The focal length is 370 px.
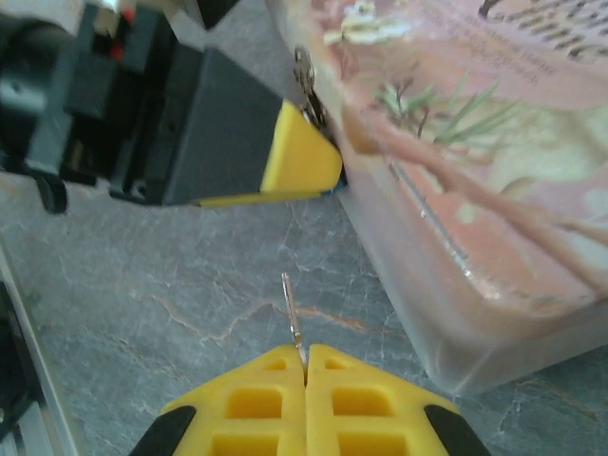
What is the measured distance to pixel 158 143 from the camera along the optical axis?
0.450ft

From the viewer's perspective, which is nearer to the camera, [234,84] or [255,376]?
[255,376]

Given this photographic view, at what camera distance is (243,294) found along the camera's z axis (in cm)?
27.0

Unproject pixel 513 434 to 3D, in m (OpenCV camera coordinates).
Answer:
(0.093, 0.095, 0.166)

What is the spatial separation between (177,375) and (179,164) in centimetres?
18.9

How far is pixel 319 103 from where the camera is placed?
0.157 m

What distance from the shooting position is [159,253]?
33.5cm

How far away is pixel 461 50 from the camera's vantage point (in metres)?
0.131

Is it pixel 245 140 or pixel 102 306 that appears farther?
pixel 102 306

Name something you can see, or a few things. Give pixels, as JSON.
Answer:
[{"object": "key", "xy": [293, 306]}]

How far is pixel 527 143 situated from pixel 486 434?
0.456ft

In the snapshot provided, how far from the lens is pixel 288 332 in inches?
9.47

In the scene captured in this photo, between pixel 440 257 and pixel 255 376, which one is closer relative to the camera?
pixel 255 376

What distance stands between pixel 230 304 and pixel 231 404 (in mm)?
208

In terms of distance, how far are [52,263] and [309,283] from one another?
32.4 centimetres

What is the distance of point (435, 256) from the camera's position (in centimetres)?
9.9

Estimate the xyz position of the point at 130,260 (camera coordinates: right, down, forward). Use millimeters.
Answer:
(-167, 34, 348)

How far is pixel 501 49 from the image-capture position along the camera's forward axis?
128mm
